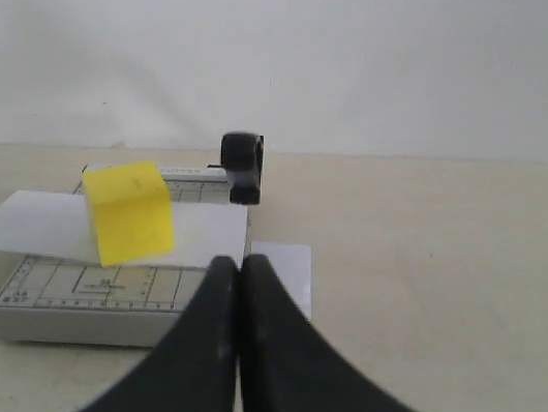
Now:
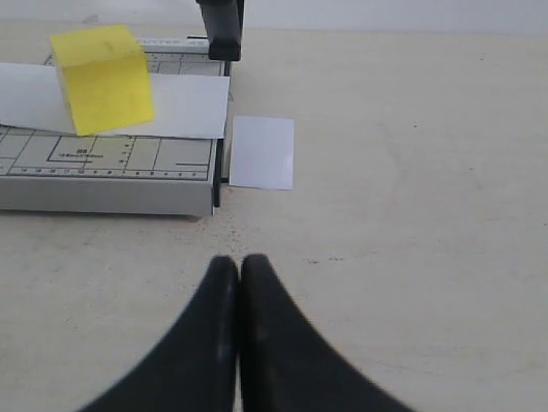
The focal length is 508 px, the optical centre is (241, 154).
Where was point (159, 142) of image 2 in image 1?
[180, 273]
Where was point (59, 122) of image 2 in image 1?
[85, 252]
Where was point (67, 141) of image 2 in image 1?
[92, 271]
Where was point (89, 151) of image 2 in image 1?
[112, 282]
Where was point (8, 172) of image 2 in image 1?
[35, 303]
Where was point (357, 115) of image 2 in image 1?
[371, 242]
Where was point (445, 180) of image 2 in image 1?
[463, 314]
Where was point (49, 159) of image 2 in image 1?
[73, 291]
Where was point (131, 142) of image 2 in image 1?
[153, 273]
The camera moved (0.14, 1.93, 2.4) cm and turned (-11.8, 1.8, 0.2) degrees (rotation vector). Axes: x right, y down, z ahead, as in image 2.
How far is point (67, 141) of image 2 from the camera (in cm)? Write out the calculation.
Match in image 1: (92, 271)
Lens distortion: small
Without the rotation = (92, 271) rotated by (11.8, -1.8, -0.2) degrees = (79, 165)
Shift in y = 165 − 141 = 24 px
Pixels from centre = 165 − 154 = 11 px
Depth = (focal length × move down − pixels from centre × move ahead) ÷ shift = (508 × 1.93 − 11 × 2.4) ÷ 24 = (980.44 − 26.4) ÷ 24 = 954.04 ÷ 24 = 39.8 cm
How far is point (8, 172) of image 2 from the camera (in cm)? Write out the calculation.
Match in image 1: (35, 303)
Lens distortion: small
Without the rotation = (35, 303) rotated by (11.8, -1.8, -0.2) degrees = (25, 196)
Shift in y = 196 − 172 = 24 px
Pixels from centre = 196 − 154 = 42 px
Depth = (focal length × move down − pixels from centre × move ahead) ÷ shift = (508 × 1.93 − 42 × 2.4) ÷ 24 = (980.44 − 100.8) ÷ 24 = 879.64 ÷ 24 = 36.7 cm
